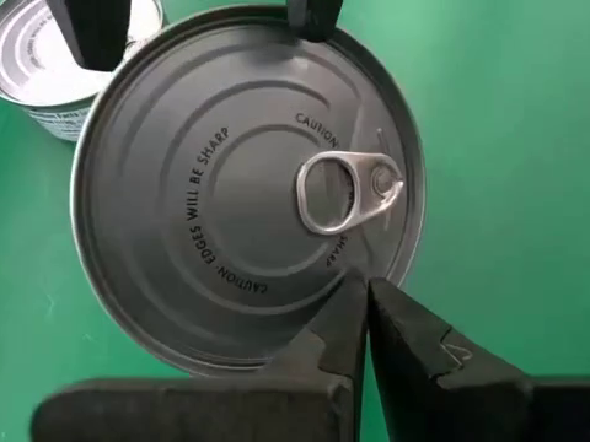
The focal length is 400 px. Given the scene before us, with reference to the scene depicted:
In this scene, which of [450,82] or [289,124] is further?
[450,82]

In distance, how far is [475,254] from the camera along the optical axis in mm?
162

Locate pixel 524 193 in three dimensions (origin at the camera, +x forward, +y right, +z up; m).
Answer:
(0.169, 0.102, 0.012)

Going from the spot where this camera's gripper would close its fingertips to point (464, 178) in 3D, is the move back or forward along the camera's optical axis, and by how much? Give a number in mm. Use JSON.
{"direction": "forward", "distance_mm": 67}

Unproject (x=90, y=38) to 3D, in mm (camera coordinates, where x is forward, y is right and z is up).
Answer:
(115, -56, 50)

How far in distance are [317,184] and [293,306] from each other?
0.034m

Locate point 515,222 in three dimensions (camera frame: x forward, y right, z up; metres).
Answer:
(0.164, 0.096, -0.001)

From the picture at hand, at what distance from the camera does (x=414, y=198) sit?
0.122 m

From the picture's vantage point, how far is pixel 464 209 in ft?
0.557

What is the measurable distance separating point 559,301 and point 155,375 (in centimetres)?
16.5

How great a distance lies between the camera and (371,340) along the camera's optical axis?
0.307 ft

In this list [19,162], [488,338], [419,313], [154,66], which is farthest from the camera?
[19,162]

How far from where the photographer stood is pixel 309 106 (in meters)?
0.111

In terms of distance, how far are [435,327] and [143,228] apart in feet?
0.244

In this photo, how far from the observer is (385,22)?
214 millimetres

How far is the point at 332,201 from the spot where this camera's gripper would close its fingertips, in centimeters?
2.7

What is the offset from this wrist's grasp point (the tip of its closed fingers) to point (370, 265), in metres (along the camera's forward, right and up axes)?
(0.007, 0.002, 0.007)

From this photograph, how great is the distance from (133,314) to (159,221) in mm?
24

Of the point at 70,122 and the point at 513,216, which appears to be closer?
the point at 513,216

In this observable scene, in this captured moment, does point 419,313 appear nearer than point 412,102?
Yes

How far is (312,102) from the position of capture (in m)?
0.111

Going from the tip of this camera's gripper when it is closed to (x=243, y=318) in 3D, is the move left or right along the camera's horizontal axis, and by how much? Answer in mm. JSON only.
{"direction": "left", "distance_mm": 33}

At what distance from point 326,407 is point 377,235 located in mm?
85

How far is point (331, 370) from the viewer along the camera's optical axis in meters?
0.058

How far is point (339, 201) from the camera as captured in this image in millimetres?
110

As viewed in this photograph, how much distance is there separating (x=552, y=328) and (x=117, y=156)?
16.3cm

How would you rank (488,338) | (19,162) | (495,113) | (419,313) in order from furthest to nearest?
(19,162)
(495,113)
(488,338)
(419,313)
